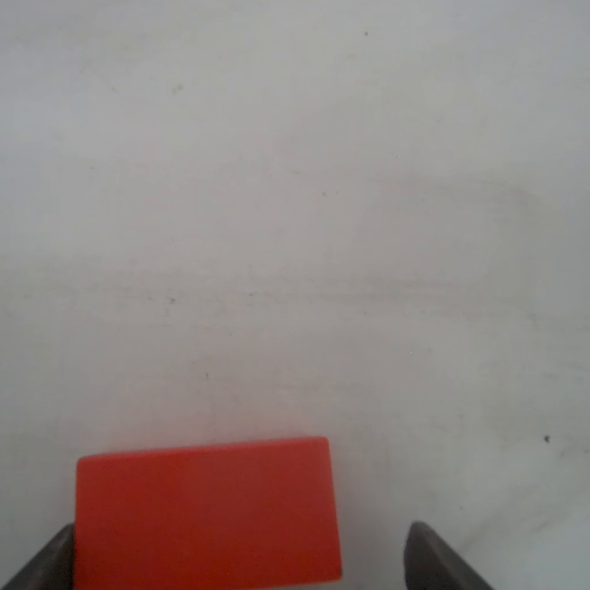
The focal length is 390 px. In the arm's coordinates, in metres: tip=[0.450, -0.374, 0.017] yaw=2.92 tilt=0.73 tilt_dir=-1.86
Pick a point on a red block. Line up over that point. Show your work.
Red block: pixel (206, 520)
Spot straight below the gripper: (244, 551)
Gap right in the image ≈ -0.009 m
Gap up in the image ≈ 0.008 m
Image right, in the arm's axes = (cos(yaw), sin(yaw)) = (cos(2.92), sin(2.92)) = (-0.976, 0.220)
Image up, in the arm's axes = (-sin(yaw), cos(yaw)) = (-0.220, -0.976)
Move = gap right × image right + gap up × image up = -0.009 × (-0.976, 0.220) + 0.008 × (-0.220, -0.976) = (0.007, -0.010) m
Target = tip + move = (0.450, -0.374) + (0.007, -0.010) = (0.457, -0.384) m
Length of the move = √(0.007² + (-0.010)²) = 0.012 m
Lined up before moving (within 0.02 m)? 0.012 < 0.02, so yes
